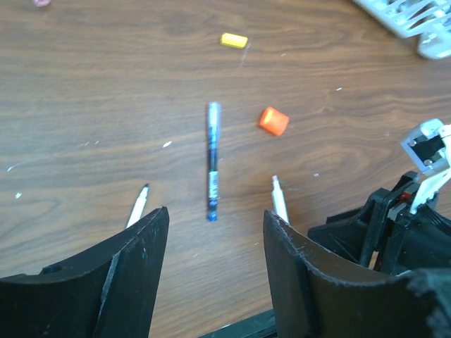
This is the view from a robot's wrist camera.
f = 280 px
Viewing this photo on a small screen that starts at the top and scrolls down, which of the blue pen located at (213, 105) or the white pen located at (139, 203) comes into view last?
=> The white pen
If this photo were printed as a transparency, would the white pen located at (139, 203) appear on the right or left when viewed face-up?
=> Left
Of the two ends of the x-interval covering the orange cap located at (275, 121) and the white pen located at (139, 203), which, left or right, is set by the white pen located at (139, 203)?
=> Left
